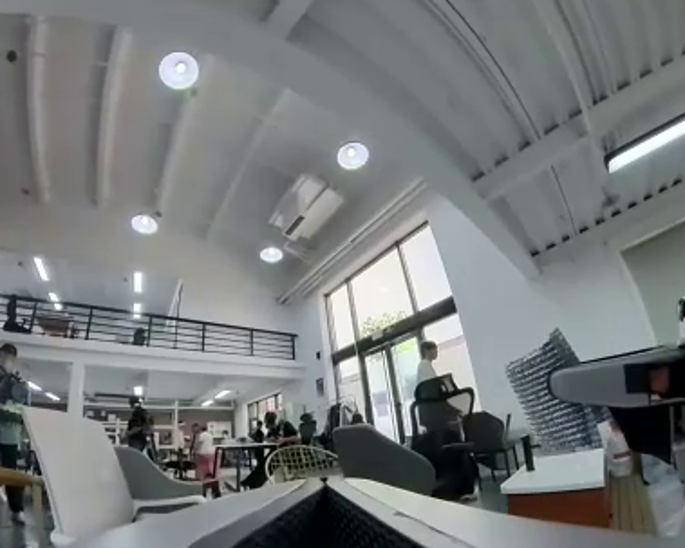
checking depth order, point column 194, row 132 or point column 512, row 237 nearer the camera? Point column 512, row 237
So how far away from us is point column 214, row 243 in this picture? About 6.19 meters
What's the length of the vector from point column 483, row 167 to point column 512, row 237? About 0.84 meters
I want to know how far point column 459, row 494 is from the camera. About 1.02 meters
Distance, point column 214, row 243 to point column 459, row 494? About 6.57 meters
